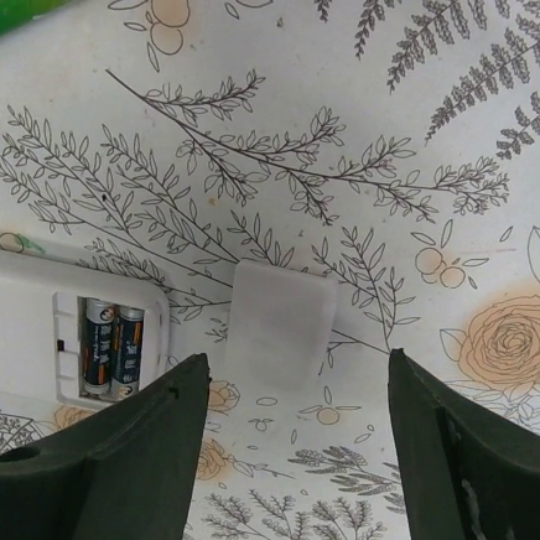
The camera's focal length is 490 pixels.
Distance between end-effector fingertips and the battery at x=99, y=312?
1: 130 mm 2: 68 mm
2
